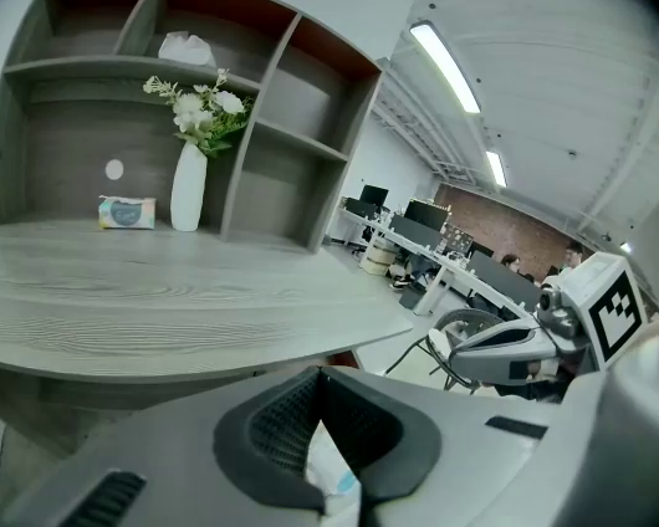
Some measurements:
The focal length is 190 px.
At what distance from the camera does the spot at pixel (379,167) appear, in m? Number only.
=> 4.004
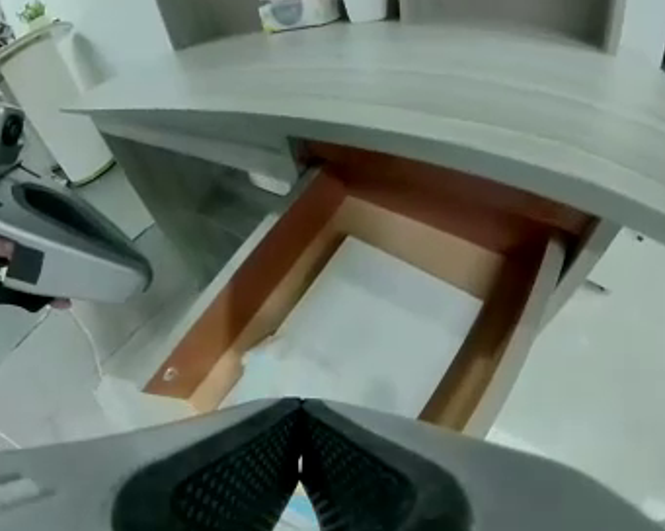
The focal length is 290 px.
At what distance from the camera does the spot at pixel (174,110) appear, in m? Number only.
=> 0.192
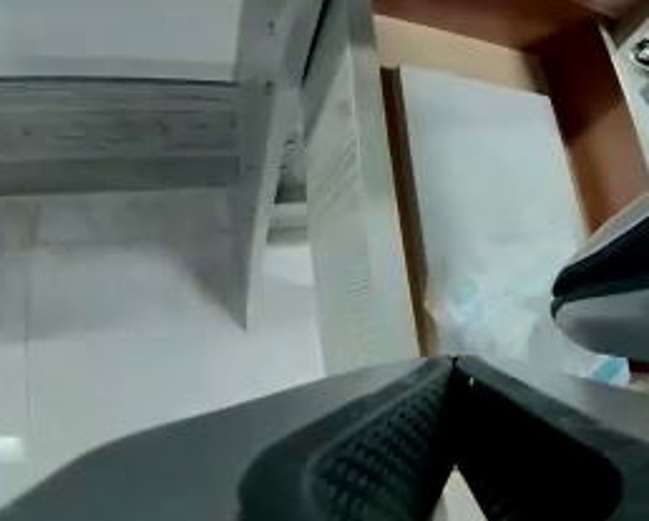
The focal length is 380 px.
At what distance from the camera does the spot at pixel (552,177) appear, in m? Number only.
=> 0.191
